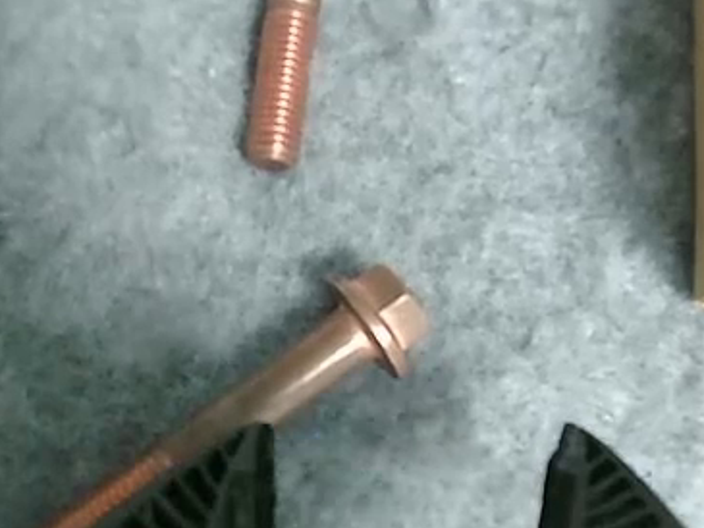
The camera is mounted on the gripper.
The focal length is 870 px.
How far is the bolt located at (284, 382) from the spot at pixel (496, 145)?
(A) 5.7 cm
(B) 2.8 cm

A

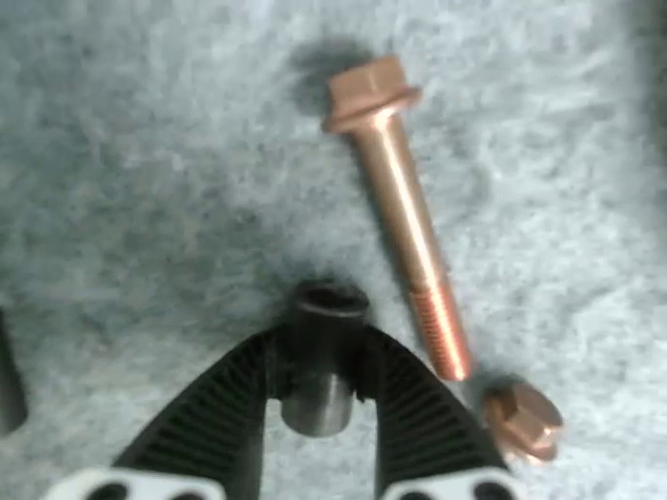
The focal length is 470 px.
How far is the copper bolt located at (401, 208) from the spot at pixel (214, 299)?
(A) 4.6 cm
(B) 8.0 cm

A

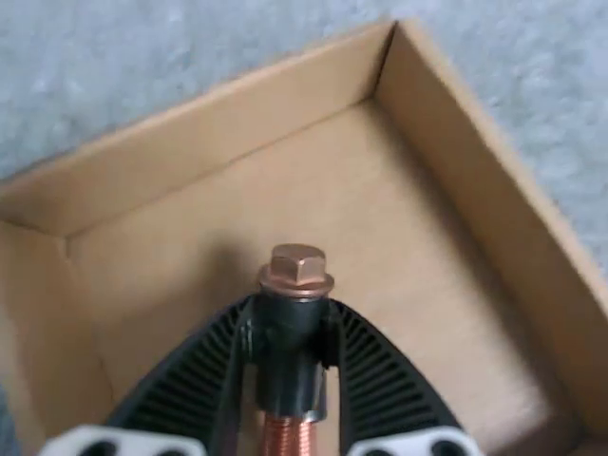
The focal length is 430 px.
How far is the spot at pixel (577, 39) from the black sleeve located at (285, 334)?
(A) 53.4 cm
(B) 31.4 cm
(C) 90.9 cm
(D) 18.4 cm

D

